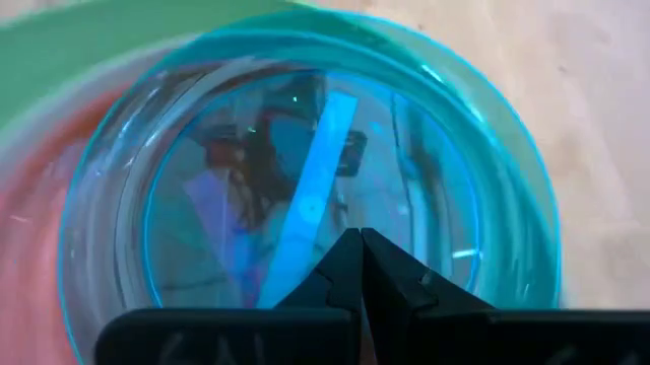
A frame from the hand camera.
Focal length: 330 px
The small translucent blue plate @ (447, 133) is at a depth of 14.6 cm.
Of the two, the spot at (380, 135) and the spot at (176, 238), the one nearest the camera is the spot at (176, 238).
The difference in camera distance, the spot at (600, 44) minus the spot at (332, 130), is 9.4 cm.
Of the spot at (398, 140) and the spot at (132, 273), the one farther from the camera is the spot at (398, 140).
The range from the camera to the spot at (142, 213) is 12.7 cm.
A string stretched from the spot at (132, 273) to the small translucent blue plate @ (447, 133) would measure 14.0 cm.
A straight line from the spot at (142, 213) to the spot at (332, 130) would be 8.3 cm long.
